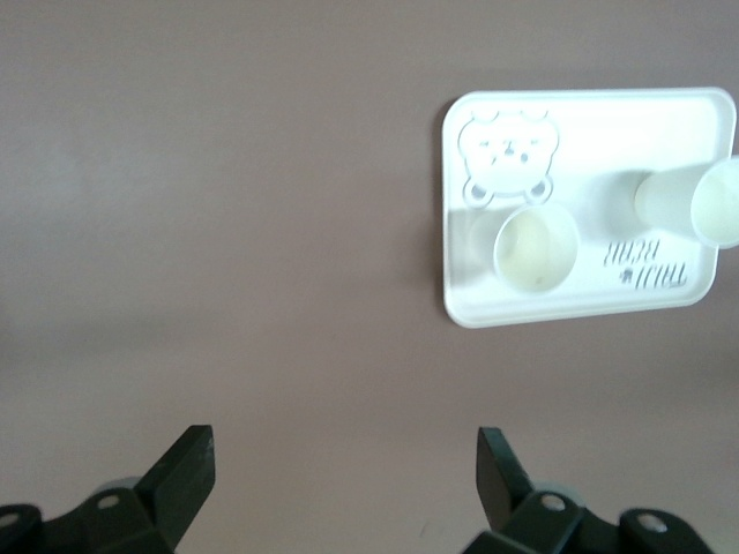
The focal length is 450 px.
**Question:** Going sideways, which direction moves the gripper away from the cup located at x=529, y=248: right or left? Answer in JSON.
**Answer:** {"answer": "left"}

**Question:** Which direction should the gripper move sideways to give the tray located at x=579, y=150 a wide berth? Answer in JSON.
**Answer:** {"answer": "left"}

**Question:** Which vertical direction in the image takes the gripper away from the tray located at x=579, y=150, down or up? Answer in JSON.
**Answer:** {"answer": "down"}

**Question:** vertically in the picture, does the cup located at x=529, y=248 go down or up to reach the tray located at x=579, y=150? Answer in JSON.
**Answer:** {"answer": "up"}

**Question:** Would advancing the gripper 70 cm along its pointing direction leave the fingertips short of the point level with the tray located at x=579, y=150? Answer in JSON.
**Answer:** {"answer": false}

